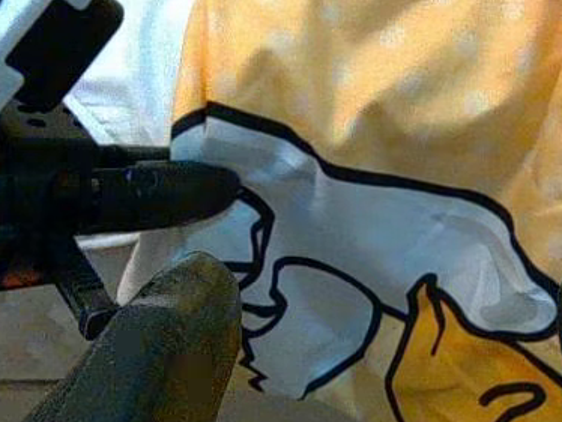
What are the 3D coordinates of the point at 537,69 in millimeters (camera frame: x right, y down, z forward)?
(97, -54, 221)

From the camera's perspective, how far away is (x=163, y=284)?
8.9 cm

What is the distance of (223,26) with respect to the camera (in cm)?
26.6

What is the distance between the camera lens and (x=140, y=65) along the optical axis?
0.299m

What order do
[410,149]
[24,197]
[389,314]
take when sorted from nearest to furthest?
1. [24,197]
2. [410,149]
3. [389,314]

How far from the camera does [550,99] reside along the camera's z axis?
0.222 m

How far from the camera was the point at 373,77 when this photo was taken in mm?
243

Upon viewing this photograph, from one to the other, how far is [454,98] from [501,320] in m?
0.102

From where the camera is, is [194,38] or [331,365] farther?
[331,365]

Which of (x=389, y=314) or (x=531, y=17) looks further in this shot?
(x=389, y=314)

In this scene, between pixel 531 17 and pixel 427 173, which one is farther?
pixel 427 173

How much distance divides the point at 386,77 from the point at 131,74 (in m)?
0.128

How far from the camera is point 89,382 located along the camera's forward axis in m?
0.067

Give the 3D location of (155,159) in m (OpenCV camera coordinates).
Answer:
(-0.052, -0.021, 0.262)

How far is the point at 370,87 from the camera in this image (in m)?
0.245

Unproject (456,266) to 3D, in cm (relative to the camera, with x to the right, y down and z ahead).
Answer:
(8.2, 2.6, 27.4)

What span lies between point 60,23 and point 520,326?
0.683 feet

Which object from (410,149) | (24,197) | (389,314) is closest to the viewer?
(24,197)

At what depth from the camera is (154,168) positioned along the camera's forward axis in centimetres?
24.4

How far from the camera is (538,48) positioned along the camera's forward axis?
21.9 centimetres

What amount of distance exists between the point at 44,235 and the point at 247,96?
3.87 inches

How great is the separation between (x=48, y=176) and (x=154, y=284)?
0.137 meters

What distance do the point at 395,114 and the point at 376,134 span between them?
1.2 centimetres
